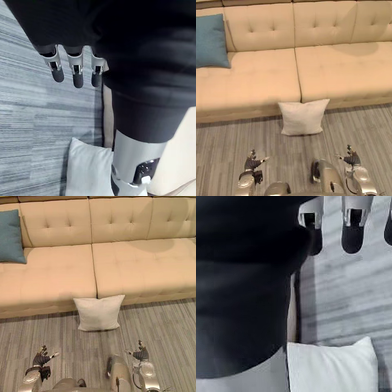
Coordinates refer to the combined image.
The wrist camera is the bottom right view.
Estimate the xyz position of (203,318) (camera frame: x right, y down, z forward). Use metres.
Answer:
(-0.017, 0.005, 0.053)

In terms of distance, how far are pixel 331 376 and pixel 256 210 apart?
543 mm

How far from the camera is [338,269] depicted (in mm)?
735

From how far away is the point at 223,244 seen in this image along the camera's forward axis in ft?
0.16

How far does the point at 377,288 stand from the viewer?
63.4 cm

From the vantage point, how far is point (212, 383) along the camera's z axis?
0.06m

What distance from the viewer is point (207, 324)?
5.3cm

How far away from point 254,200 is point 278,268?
1.4 cm

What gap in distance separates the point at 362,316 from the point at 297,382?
0.24 m

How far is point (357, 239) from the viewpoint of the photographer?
0.19 m

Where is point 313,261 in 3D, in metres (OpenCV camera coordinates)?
(0.060, -0.099, 0.807)

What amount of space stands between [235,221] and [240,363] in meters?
0.03

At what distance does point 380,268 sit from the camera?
25.38 inches

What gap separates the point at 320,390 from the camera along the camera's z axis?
523 millimetres

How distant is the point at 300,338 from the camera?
76.7 centimetres

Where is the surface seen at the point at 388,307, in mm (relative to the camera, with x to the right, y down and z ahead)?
(220, 31, 600)
